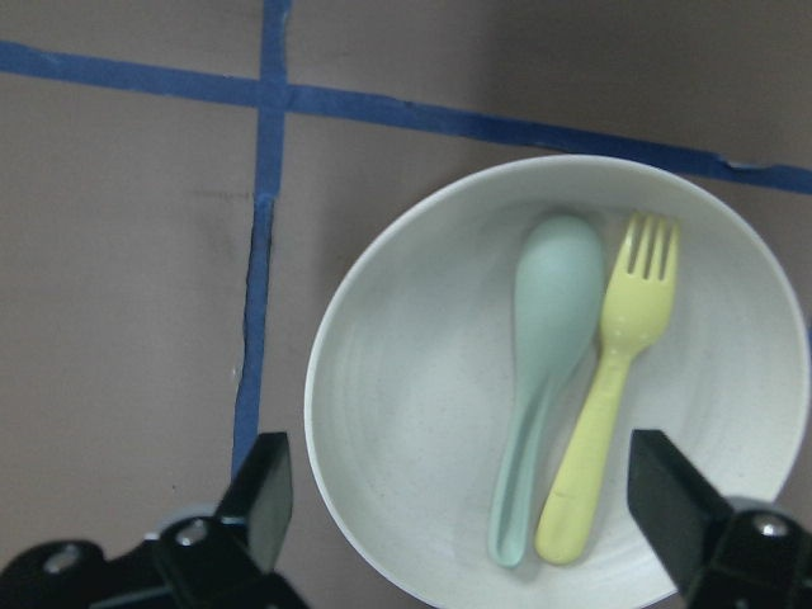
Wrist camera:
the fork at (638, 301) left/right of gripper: Right.
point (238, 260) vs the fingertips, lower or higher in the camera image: Higher.
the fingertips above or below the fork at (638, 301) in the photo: Below.
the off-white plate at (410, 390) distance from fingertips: 0.10 m.
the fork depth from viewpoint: 0.23 m.
